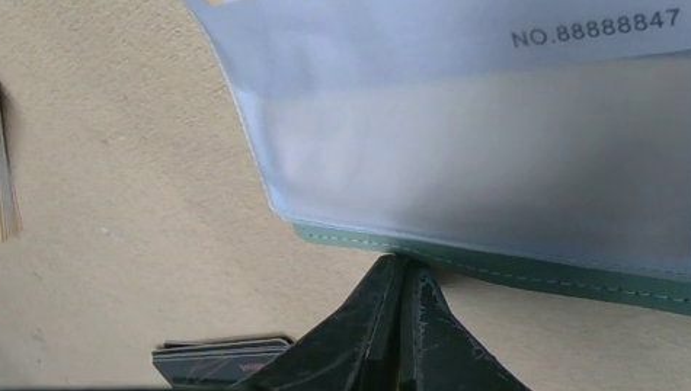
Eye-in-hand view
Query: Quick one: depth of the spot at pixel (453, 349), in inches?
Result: 3.5
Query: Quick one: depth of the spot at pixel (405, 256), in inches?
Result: 5.5
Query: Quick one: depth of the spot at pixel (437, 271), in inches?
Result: 5.7
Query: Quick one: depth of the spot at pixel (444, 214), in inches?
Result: 5.1
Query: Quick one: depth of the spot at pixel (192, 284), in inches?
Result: 8.4
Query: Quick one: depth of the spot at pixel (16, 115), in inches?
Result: 8.2
